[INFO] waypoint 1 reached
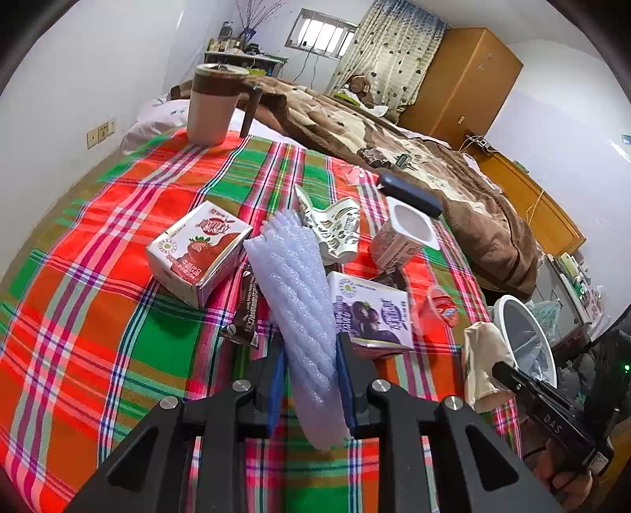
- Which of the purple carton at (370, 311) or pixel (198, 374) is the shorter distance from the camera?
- Pixel (198, 374).
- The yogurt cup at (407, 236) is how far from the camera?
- 21.5 cm.
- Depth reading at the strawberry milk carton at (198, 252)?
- 15.2 cm.
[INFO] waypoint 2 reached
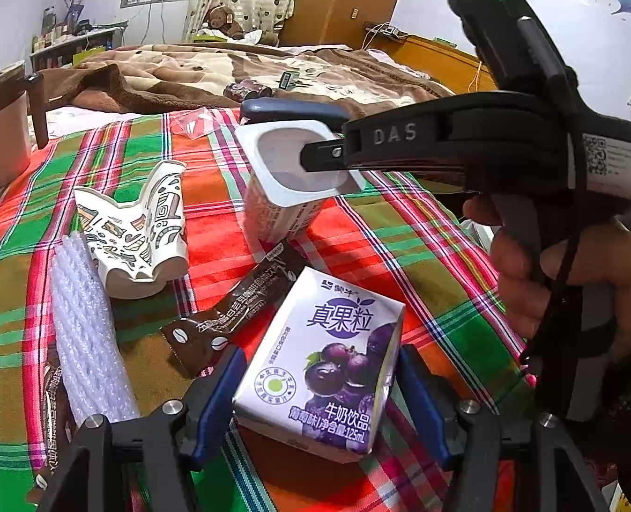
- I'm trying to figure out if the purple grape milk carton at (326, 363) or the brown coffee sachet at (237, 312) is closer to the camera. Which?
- The purple grape milk carton.
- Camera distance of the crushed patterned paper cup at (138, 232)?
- 14.1 cm.
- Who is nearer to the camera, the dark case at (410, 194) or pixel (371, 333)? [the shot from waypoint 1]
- Pixel (371, 333).
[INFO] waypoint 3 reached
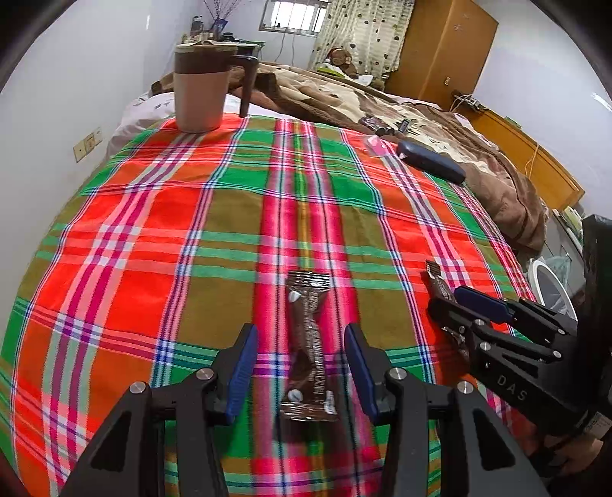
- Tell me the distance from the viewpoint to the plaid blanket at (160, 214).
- 15.6 cm.
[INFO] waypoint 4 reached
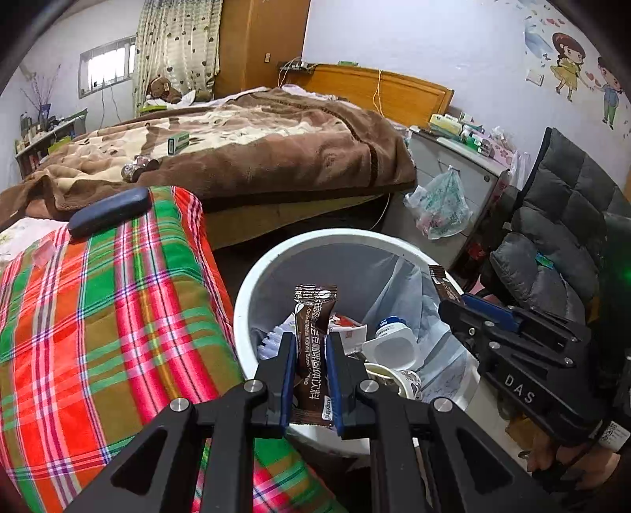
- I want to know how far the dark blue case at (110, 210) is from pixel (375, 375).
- 38.8 cm.
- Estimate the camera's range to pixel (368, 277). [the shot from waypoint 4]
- 30.3 cm.
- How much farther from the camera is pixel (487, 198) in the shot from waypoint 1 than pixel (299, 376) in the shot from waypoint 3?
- 90.3 cm.
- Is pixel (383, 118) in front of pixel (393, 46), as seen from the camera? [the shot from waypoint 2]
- Yes.
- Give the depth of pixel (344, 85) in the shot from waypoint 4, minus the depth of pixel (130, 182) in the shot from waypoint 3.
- 105.5 cm.
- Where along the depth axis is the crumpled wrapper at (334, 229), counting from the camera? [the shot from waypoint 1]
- 23.1 cm.
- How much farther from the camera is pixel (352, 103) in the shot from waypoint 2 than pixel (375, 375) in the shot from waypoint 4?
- 43.4 cm.
